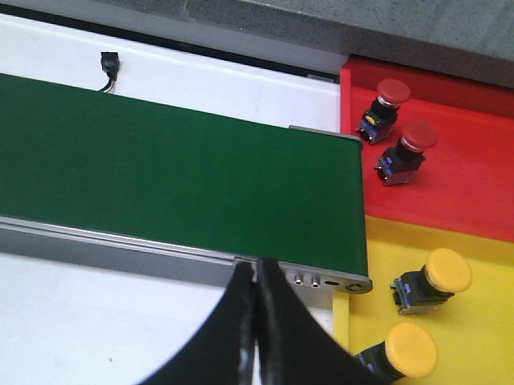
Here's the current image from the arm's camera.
[request] Moving the red tray at (461, 192) toward the yellow tray at (471, 328): up or down, as seen in the picture?
A. up B. down
[reply] B.
[request] In the camera view, which way is the yellow tray at (471, 328) from the red button at (393, 90): left or right?
A. right B. left
[reply] A.
[request] which way sideways does the red tray at (461, 192) need to go in the picture to line up with the gripper?
A. right B. left
[reply] B.
[request] Choose farther or closer: relative to the camera, which way must the yellow button at (411, 350) move to reach the red button at (393, 90)?
A. closer B. farther
[reply] B.
[request] Tell me: does a rightward step of the gripper take it toward the yellow button at (411, 350)?
A. Yes B. No
[reply] A.
[request] In the picture, does the path from the red button at (393, 90) to the red tray at (461, 192) go down or up?
A. down B. up
[reply] A.
[request] With respect to the camera, is the red tray at (461, 192) moved farther or closer when it's brought to the yellow button at (411, 350)?
A. closer B. farther
[reply] A.
